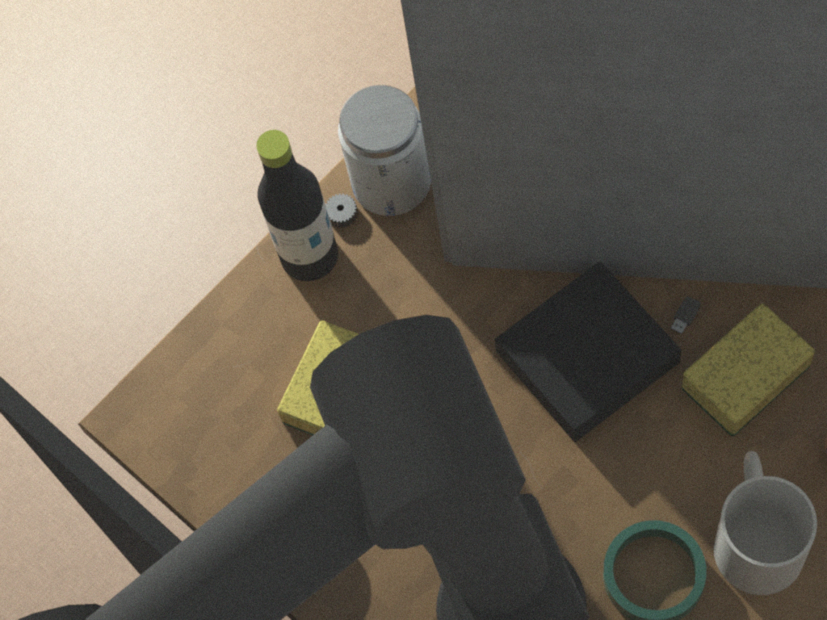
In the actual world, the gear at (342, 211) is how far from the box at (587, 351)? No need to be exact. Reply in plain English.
My estimate is 1 ft.
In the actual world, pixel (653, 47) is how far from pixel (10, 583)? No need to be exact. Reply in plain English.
My estimate is 4 ft.
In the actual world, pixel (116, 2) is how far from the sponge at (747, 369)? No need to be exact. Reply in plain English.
My estimate is 4 ft.
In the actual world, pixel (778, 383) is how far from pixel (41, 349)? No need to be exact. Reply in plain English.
My estimate is 4 ft.
